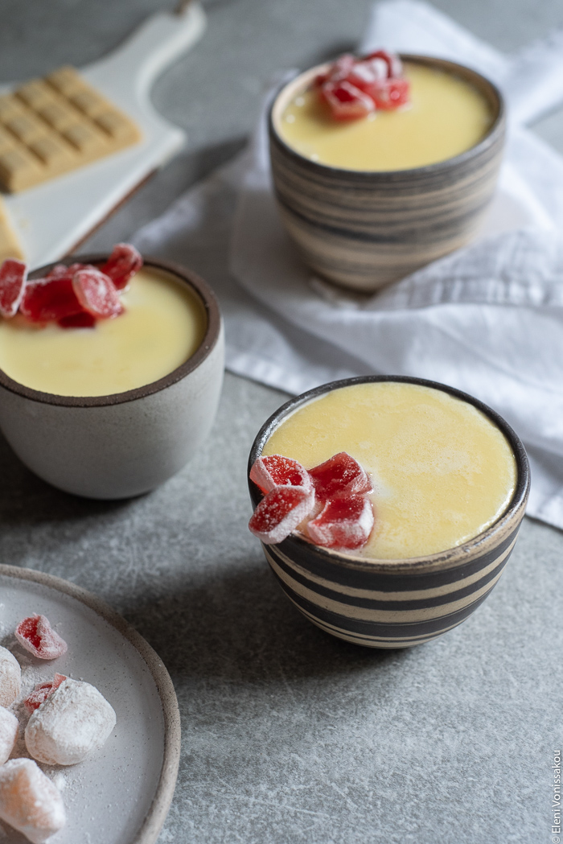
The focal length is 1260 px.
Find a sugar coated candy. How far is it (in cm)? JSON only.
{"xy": [69, 724], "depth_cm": 39.7}
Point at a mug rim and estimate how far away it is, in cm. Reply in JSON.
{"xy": [404, 562], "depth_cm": 38.3}
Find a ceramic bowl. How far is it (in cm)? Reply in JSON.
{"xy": [392, 583], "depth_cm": 38.7}
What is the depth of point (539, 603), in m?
0.471
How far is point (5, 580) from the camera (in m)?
0.453
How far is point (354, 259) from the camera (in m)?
0.572
